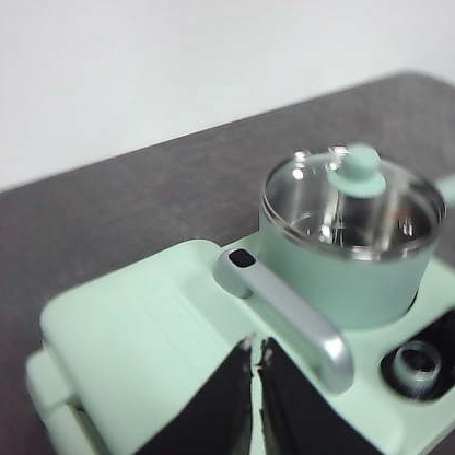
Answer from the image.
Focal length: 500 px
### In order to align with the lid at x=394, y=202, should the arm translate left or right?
Confirmed: right.

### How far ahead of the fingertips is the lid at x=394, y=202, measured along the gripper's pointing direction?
It's 13.8 inches.

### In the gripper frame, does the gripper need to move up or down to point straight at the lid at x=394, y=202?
It's down in the gripper's frame.

